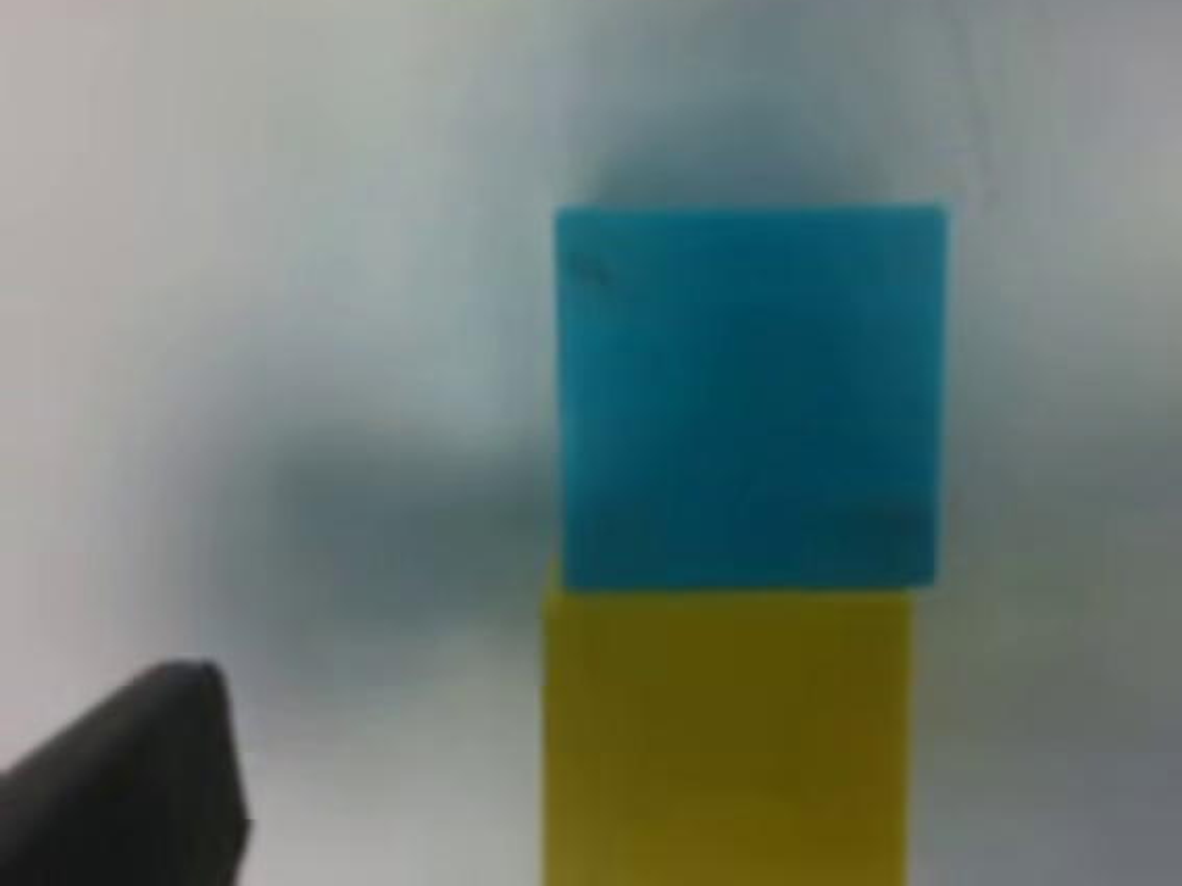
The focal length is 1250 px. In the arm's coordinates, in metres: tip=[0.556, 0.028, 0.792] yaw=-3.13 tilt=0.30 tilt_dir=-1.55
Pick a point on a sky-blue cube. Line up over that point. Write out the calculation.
Sky-blue cube: at (753, 355)
Going straight down, the gripper lands at: (707, 682)
Error right in the image ≈ 0.004 m
Error up in the image ≈ 0.034 m
Image right, in the arm's axes = (cos(yaw), sin(yaw)) = (cos(-3.13), sin(-3.13)) = (-1.000, -0.012)
Image up, in the arm's axes = (-sin(yaw), cos(yaw)) = (0.012, -1.000)
Move = error right × image right + error up × image up = 0.004 × (-1.000, -0.012) + 0.034 × (0.012, -1.000) = (-0.004, -0.034) m
New position = tip + move = (0.556, 0.028) + (-0.004, -0.034) = (0.552, -0.006) m
Distance to move = √((-0.004)² + (-0.034)²) = 0.034 m
Lined up before the move (within 0.02 m)? 0.034 ≥ 0.02, so no
